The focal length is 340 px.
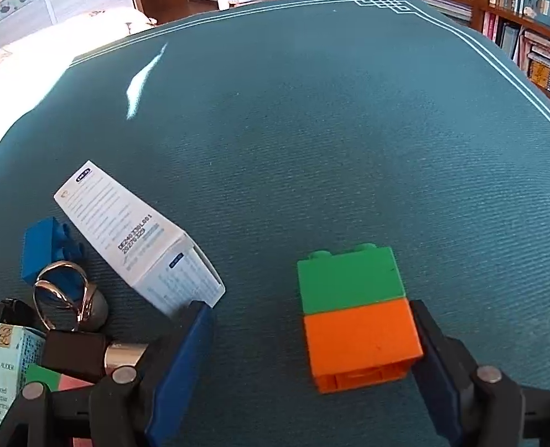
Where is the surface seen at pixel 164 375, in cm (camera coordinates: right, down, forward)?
(-2.9, 3.8, 7.7)

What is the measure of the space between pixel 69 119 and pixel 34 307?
8.00 inches

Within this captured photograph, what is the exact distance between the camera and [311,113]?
20.8cm

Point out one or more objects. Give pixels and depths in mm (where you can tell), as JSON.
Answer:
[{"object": "white carton", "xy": [135, 245], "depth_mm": 104}, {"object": "metal ring", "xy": [63, 294]}, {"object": "blue brick", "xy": [46, 248], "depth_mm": 131}, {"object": "Estee Lauder box", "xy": [3, 389]}, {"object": "green-and-orange brick", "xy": [356, 328], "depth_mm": 91}]

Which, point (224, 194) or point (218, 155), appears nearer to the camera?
point (224, 194)

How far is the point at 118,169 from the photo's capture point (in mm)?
202

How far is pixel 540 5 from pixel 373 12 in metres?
1.033

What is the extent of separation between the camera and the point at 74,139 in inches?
9.57

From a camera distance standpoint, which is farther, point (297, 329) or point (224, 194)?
point (224, 194)

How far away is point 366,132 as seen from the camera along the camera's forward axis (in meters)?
0.188

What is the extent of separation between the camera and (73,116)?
0.274 metres

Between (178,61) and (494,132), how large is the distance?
0.287m

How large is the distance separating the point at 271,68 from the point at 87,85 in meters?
0.221

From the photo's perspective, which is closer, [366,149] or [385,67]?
[366,149]

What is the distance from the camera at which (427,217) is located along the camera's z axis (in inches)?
5.68

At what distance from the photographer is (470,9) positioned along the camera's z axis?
3.269 ft

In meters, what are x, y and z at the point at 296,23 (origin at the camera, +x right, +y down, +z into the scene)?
(0.020, -0.220, 0.328)

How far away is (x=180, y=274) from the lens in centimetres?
11.0
